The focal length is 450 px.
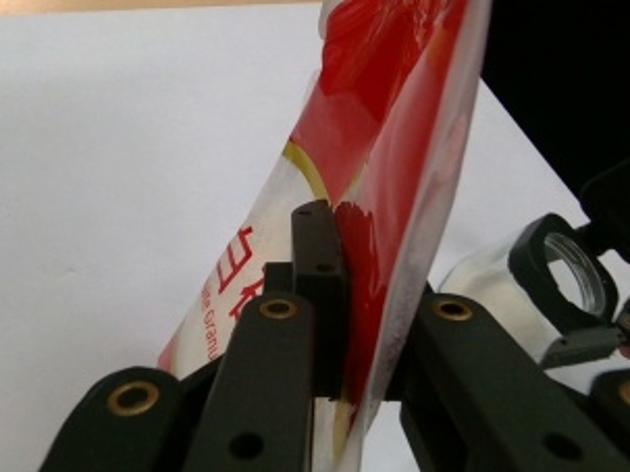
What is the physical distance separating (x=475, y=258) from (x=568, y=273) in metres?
0.061

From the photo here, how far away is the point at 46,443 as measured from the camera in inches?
6.94

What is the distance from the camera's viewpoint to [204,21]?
0.344 metres

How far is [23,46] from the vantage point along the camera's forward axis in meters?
0.252

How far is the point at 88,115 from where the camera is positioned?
25.4 centimetres

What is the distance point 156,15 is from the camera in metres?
0.320

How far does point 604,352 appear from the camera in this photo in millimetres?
241

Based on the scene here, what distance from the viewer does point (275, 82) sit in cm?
35.5

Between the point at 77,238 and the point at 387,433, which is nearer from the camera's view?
the point at 77,238

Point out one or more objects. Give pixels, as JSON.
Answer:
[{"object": "crinkled film", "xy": [391, 161]}]

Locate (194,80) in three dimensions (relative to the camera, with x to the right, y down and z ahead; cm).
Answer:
(-8.4, -10.9, 31.0)

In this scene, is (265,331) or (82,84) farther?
(82,84)

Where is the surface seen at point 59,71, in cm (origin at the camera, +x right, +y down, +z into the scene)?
(-15.1, -9.7, 25.7)

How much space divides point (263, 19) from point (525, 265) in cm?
28.6

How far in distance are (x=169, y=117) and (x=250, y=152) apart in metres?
0.057

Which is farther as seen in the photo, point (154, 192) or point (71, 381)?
point (154, 192)

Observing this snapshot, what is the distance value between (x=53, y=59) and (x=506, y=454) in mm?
302

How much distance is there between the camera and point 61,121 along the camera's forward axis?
0.797 ft
